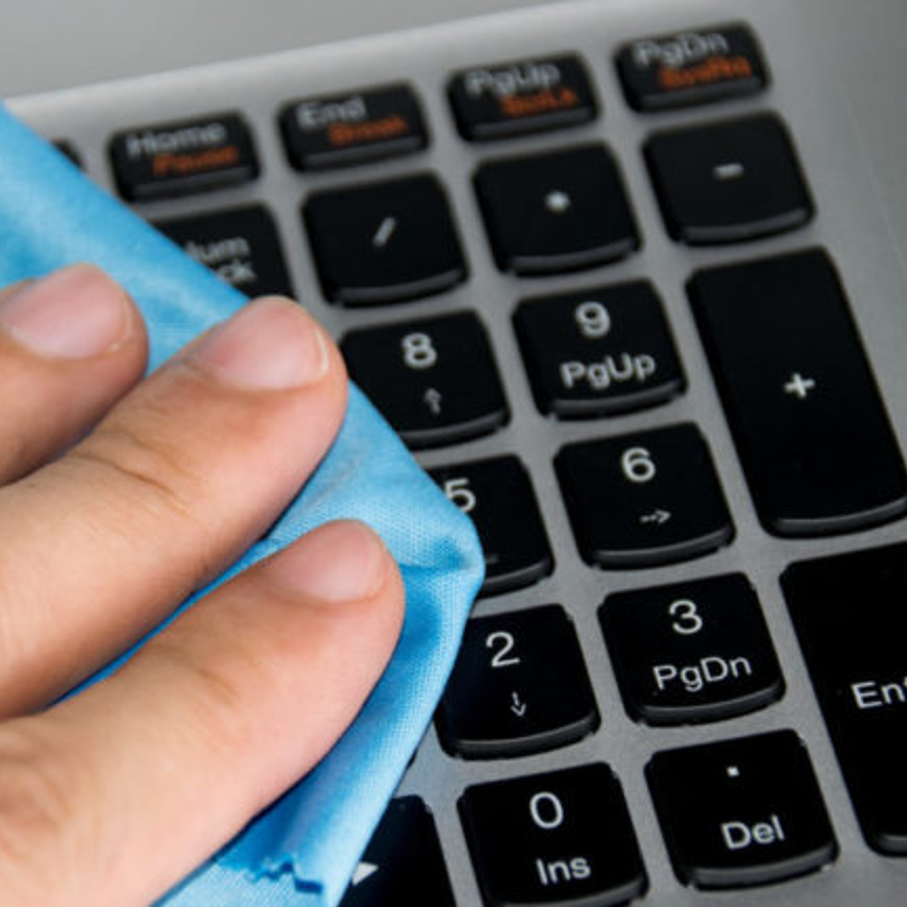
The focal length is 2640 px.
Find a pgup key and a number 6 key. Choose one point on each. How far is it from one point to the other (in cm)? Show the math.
Pgup key: at (598, 350), depth ~ 25.1 cm
Number 6 key: at (644, 497), depth ~ 24.4 cm
Offset across the image ~ 1.4 cm
Depth offset = 25.1 - 24.4 = 0.7 cm
Straight-line distance = sqrt(offset across the image**2 + depth offset**2) = sqrt(1.4**2 + 0.7**2) = 1.6 cm
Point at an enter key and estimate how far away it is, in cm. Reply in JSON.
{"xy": [903, 700], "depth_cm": 23.6}
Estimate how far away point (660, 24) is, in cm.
26.6
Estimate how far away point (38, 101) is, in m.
0.262
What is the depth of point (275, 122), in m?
0.261
